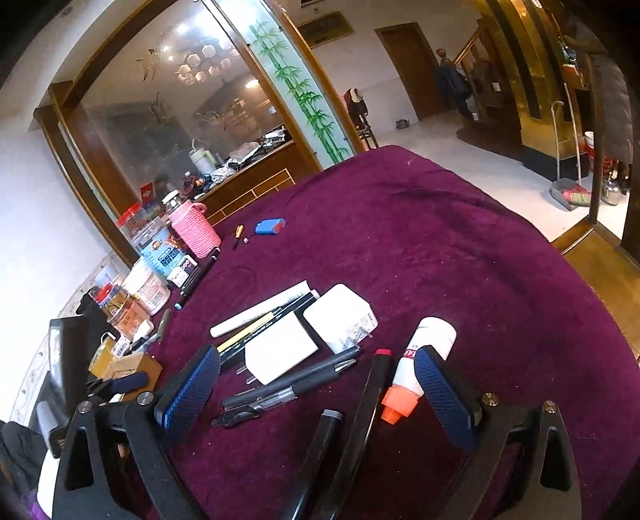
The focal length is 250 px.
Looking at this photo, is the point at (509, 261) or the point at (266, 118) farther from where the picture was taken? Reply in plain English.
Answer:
The point at (266, 118) lies farther out.
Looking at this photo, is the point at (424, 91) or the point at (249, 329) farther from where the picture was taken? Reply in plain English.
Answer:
The point at (424, 91) lies farther out.
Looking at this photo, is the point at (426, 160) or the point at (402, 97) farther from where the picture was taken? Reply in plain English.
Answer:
The point at (402, 97) lies farther out.
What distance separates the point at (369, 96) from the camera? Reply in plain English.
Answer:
3.328 meters or so.
